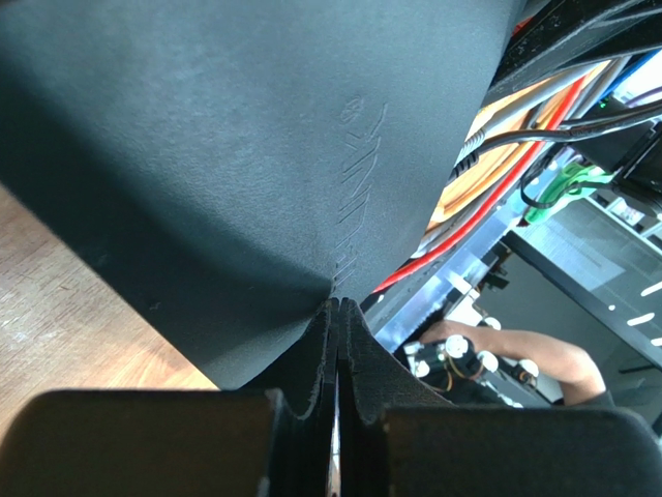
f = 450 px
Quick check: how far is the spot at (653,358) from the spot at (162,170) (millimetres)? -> 4695
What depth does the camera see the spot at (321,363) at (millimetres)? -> 89
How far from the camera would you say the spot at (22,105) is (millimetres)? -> 51
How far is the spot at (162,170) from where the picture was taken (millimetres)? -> 71
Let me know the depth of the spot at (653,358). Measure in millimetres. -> 3726
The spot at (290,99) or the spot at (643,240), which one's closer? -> spot at (290,99)
